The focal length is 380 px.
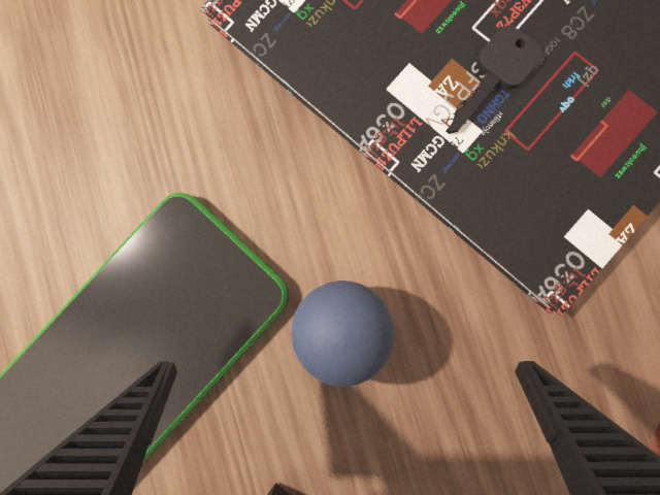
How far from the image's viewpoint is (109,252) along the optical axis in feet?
0.567

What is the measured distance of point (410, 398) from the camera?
0.534 ft

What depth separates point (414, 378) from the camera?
0.163m

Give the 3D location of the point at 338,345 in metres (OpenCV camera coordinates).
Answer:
(0.003, 0.033, 0.126)

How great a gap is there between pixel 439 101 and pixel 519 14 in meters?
0.051

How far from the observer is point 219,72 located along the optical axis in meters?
0.176

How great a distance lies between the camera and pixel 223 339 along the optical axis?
16.0cm

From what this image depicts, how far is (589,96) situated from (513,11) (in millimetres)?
49

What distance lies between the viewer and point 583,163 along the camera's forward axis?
15.7 cm

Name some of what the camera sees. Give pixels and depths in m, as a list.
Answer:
- key (499, 68): 0.157 m
- ball (342, 333): 0.126 m
- book (522, 146): 0.158 m
- phone (136, 324): 0.162 m

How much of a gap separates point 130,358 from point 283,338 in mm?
65

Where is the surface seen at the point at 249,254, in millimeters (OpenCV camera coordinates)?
(-35, 3, 162)

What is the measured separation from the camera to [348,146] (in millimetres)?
171

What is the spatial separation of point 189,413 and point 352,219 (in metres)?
0.112

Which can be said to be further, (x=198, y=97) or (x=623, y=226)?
(x=198, y=97)

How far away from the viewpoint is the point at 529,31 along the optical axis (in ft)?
0.529
